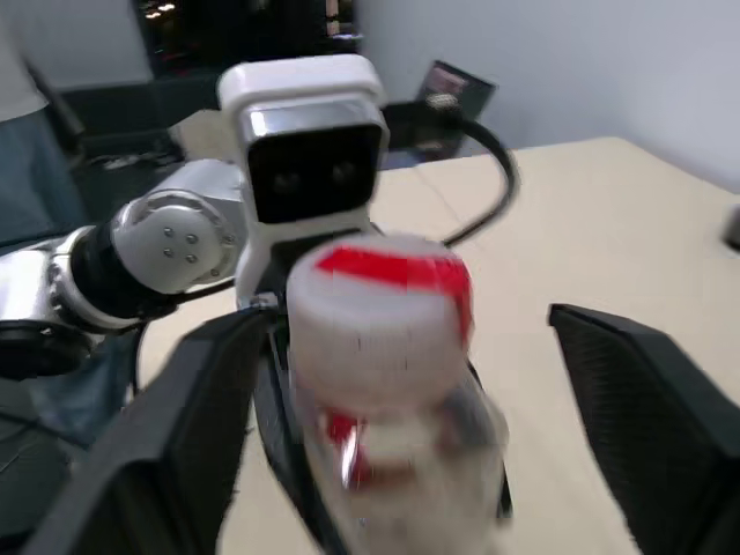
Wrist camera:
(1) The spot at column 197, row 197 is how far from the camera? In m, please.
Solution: 0.220
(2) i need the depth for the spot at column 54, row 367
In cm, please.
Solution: 25.9
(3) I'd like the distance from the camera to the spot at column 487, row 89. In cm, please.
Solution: 85.0
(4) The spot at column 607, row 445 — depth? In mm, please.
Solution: 80
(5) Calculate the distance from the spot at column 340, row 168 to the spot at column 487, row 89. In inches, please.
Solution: 32.3
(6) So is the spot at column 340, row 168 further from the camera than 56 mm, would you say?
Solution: Yes
